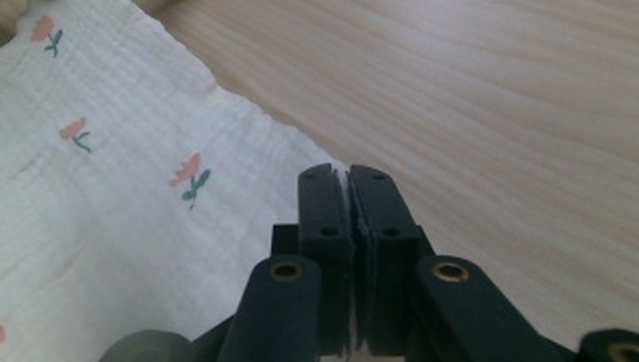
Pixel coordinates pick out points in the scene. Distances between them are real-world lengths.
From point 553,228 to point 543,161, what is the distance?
0.03 metres

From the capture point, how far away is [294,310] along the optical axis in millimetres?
63

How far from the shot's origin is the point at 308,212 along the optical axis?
0.283 ft

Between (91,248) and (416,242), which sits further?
(91,248)

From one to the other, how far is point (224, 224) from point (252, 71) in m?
0.09

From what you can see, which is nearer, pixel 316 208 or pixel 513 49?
pixel 316 208

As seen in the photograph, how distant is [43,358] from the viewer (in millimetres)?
132

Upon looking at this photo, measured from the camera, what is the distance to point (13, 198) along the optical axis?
192mm

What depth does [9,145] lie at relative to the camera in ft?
0.70

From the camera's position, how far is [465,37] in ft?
0.64

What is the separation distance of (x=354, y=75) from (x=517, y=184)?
85mm

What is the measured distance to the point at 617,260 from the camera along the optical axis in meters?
0.13

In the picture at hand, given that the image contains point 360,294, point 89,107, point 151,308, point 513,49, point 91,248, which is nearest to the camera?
point 360,294

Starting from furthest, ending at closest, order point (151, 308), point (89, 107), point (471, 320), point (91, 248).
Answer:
point (89, 107), point (91, 248), point (151, 308), point (471, 320)

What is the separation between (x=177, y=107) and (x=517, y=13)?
15.9 cm

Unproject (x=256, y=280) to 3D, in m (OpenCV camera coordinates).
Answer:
(-0.010, 0.016, 0.068)

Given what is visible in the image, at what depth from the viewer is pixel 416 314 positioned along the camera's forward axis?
2.92 inches

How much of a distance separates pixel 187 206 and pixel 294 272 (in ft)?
0.34

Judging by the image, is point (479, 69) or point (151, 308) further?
point (479, 69)

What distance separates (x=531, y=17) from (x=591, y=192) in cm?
9.3

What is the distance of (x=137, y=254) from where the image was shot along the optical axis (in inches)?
6.25

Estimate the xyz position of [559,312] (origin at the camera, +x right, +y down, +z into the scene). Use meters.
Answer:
(0.066, 0.036, 0.123)

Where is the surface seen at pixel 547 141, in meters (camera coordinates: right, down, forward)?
(0.080, -0.014, 0.156)
